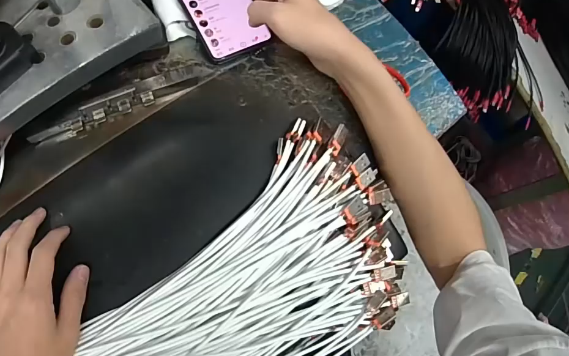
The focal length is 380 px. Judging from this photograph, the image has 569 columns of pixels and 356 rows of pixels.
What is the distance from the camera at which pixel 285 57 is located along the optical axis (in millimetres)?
394

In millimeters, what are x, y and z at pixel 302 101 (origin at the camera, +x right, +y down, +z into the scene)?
(21, -77, 383)

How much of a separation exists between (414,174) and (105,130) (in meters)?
0.297

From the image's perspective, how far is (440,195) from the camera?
33.8 centimetres

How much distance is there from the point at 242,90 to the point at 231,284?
0.623 ft

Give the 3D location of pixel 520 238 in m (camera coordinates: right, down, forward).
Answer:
(0.879, 0.173, 1.161)

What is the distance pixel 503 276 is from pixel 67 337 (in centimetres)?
39.1

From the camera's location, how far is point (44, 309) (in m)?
0.231

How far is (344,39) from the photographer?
329 millimetres

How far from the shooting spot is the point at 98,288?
0.290 m

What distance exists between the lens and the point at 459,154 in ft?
3.990

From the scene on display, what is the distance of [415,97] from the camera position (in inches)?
16.52

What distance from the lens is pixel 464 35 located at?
550 mm

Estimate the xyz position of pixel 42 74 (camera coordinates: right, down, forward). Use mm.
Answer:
(-160, -78, 214)

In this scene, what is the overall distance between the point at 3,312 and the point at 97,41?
22.0cm

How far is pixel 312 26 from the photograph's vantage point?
32.2cm

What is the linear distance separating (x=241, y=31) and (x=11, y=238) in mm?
300
